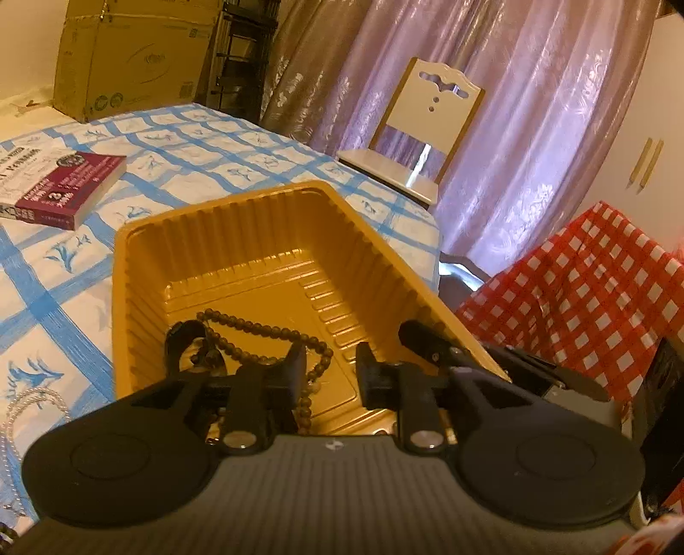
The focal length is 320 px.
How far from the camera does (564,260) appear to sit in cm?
59.4

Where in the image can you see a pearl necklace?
(34,397)

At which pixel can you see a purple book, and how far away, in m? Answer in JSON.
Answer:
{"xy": [64, 188], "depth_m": 0.289}

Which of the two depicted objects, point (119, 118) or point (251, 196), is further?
point (119, 118)

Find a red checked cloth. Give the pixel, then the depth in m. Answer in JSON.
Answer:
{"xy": [590, 290], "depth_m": 0.468}

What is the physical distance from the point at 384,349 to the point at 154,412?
0.20m

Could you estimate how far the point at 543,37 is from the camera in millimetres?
925

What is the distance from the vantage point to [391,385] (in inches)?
3.62

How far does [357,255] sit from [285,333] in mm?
86

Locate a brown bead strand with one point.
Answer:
(265,329)

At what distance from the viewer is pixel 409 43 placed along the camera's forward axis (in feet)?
3.91

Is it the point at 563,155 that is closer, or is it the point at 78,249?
the point at 78,249

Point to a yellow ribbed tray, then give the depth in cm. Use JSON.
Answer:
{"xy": [240, 256], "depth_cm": 30.3}

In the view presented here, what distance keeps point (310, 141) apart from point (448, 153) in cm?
71.8

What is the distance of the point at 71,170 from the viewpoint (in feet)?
1.06

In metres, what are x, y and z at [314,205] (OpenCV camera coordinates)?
(-0.018, -0.063, 0.307)

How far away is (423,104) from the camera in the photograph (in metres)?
1.24

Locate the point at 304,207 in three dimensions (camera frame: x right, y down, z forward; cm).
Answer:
(-2.9, -6.1, 31.0)

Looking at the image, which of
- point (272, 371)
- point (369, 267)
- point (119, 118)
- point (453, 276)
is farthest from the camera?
point (453, 276)

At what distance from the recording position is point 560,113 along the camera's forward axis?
107.4 centimetres

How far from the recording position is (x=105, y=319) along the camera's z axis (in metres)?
0.22

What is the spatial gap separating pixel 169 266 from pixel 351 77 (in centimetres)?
144.7
